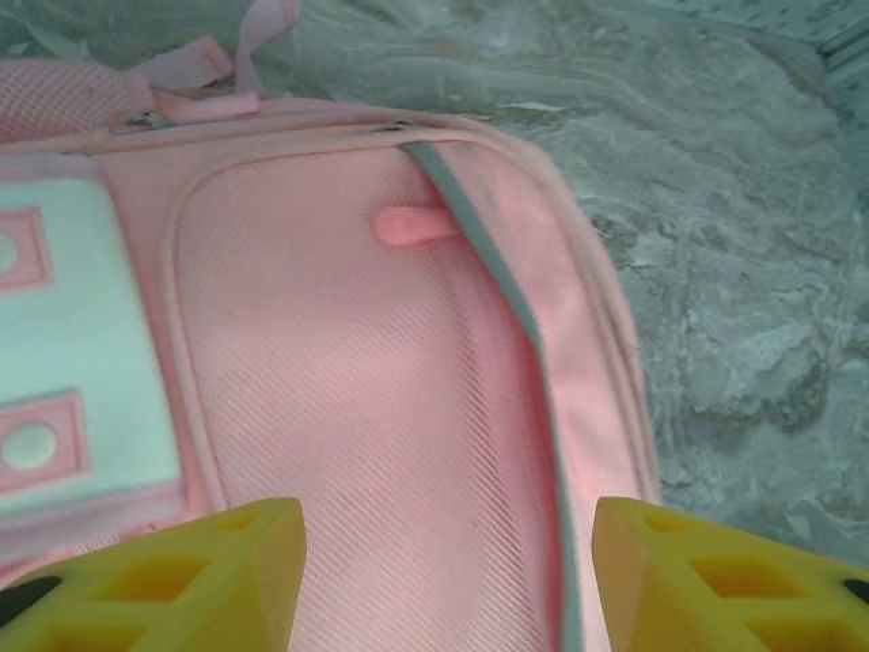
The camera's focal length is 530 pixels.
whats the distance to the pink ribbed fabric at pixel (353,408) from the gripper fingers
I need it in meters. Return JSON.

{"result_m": 0.096}

